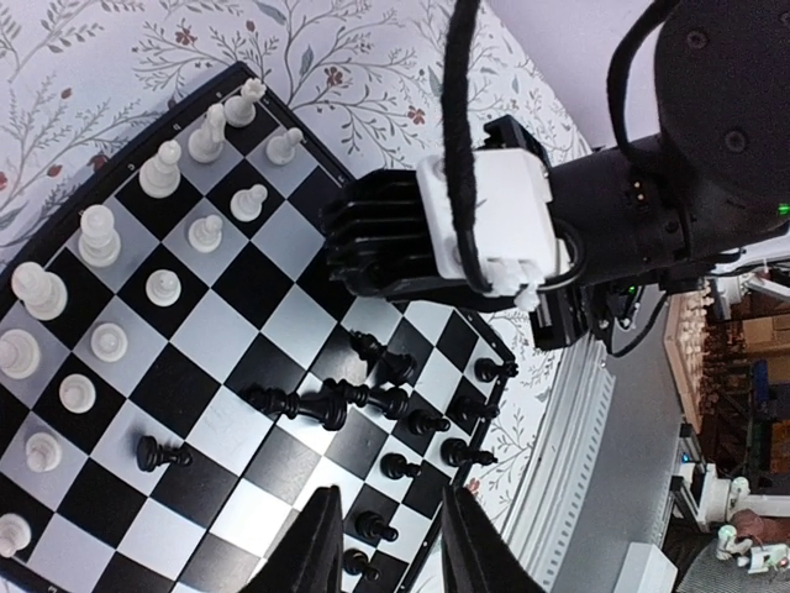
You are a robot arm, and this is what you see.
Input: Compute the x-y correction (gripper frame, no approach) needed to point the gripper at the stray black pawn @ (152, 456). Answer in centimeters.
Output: 9.6 cm left; 3.4 cm down
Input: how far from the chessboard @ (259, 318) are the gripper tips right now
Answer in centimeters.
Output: 12.6 cm
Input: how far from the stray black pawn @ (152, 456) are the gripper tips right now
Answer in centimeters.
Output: 10.8 cm
